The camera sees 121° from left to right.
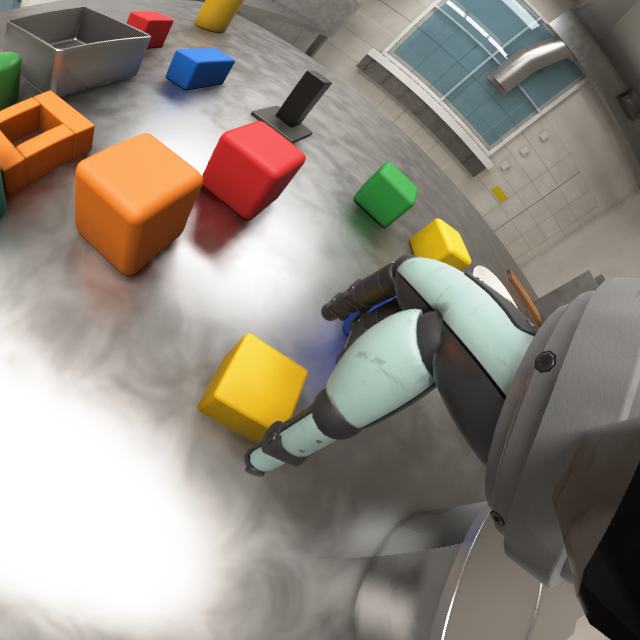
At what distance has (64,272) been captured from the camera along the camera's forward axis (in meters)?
0.15

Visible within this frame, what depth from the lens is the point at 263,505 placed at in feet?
0.56

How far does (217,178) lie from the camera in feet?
0.78

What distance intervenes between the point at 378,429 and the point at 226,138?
10.98 inches

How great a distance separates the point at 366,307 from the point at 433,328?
7.7 centimetres

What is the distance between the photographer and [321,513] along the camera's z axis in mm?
188

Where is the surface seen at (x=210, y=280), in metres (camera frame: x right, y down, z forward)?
(-0.083, -0.030, 0.220)

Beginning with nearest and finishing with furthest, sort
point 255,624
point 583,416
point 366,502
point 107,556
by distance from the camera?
1. point 583,416
2. point 107,556
3. point 255,624
4. point 366,502

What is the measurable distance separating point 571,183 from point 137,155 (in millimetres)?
3944

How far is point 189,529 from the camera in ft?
0.45

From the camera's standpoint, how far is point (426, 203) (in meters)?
0.60

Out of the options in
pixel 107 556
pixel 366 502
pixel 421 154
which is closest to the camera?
pixel 107 556

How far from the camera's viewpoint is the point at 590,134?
1872mm

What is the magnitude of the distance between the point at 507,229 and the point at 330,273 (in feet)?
12.22

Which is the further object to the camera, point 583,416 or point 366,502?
point 366,502

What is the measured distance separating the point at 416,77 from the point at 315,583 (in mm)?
3548

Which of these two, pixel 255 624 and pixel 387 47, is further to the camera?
pixel 387 47

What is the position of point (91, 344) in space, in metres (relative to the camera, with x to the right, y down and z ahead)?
(-0.140, 0.015, 0.149)

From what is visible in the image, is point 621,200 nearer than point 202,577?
No

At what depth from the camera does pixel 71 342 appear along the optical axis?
0.462 ft

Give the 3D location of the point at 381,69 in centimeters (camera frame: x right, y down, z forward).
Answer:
(62.2, -253.2, 229.7)

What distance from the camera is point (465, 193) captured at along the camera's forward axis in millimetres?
3017

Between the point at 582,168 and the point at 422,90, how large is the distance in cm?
198.4
